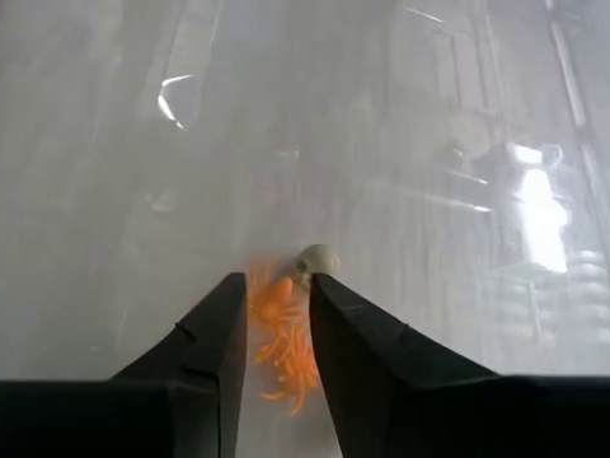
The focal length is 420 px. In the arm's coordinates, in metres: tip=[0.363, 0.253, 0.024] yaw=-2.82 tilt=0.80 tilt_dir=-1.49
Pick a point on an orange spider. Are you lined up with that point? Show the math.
Orange spider: at (296, 358)
Going straight down, the gripper lands at: (259, 317)
Offset right in the picture ≈ 0.013 m
Offset up in the picture ≈ -0.012 m
Picture right, in the arm's axes = (cos(yaw), sin(yaw)) = (cos(-2.82), sin(-2.82)) = (-0.949, -0.316)
Picture up, in the arm's axes = (-sin(yaw), cos(yaw)) = (0.316, -0.949)
Move = offset right × picture right + offset up × picture up = 0.013 × (-0.949, -0.316) + (-0.012) × (0.316, -0.949) = (-0.016, 0.007) m
Target = tip + move = (0.363, 0.253) + (-0.016, 0.007) = (0.347, 0.260) m
Distance to move = √((-0.016)² + 0.007²) = 0.017 m
Lined up (within 0.02 m)? 0.017 < 0.02, so yes
